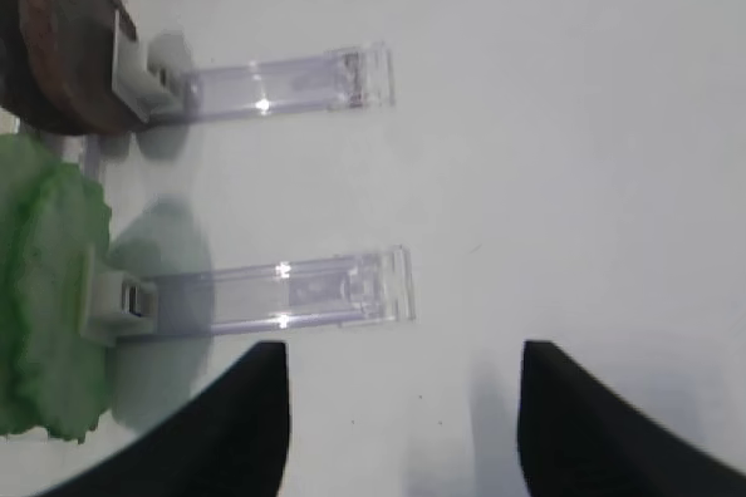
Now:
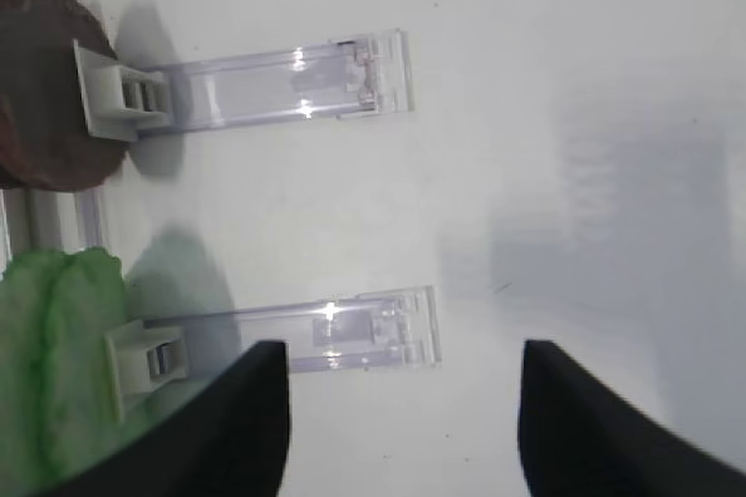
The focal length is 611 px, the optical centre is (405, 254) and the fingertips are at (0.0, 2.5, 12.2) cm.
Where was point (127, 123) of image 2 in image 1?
[142, 102]
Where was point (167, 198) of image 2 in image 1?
[164, 176]
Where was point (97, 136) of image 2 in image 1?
[116, 90]
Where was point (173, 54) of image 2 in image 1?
[192, 65]
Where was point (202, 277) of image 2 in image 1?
[186, 242]
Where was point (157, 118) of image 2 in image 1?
[169, 102]
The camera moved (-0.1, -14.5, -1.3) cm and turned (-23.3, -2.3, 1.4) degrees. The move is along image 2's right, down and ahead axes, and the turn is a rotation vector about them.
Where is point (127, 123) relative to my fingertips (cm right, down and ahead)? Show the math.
Same point in image 1: (142, 102)
Lens distortion: small
Without the rotation = (142, 102) rotated by (23.3, 2.3, -1.4) degrees = (111, -196)
Parallax in y = -196 - 123 = -319 px
Pixels from centre = -196 - 254 = -450 px
Depth = (focal length · move down - pixels from centre · move ahead) / parallax = (611 · (-14.5) - (-450) · (-1.3)) / (-319) = (-8859.5 - 585) / (-319) = -9444.5 / (-319) = 29.6 cm
Right of the camera ≈ -13.3 cm
Down from the camera ≈ -6.3 cm
Offset = (right, down, depth) - fingertips = (-13.3, -6.3, 29.6) - (0.0, 2.5, 12.2) = (-13.3, -8.8, 17.4) cm
Would closing now pinch that exact spot? no
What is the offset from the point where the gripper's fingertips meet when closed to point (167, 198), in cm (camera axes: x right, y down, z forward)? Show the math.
Same point in image 1: (164, 176)
Lens distortion: small
Without the rotation = (164, 176) rotated by (23.3, 2.3, -1.4) degrees = (154, -96)
Parallax in y = -96 - 198 = -294 px
Pixels from centre = -96 - 254 = -350 px
Depth = (focal length · move down - pixels from centre · move ahead) / parallax = (611 · (-14.5) - (-350) · (-1.3)) / (-294) = (-8859.5 - 455) / (-294) = -9314.5 / (-294) = 31.7 cm
Right of the camera = (x - centre x) · depth / focal length = (167 - 405) · 31.7 / 611 = -12.3 cm
Down from the camera = (y - centre y) · depth / focal length = (198 - 254) · 31.7 / 611 = -2.9 cm
Offset = (right, down, depth) - fingertips = (-12.3, -2.9, 31.7) - (0.0, 2.5, 12.2) = (-12.3, -5.4, 19.5) cm
Would closing now pinch that exact spot? no
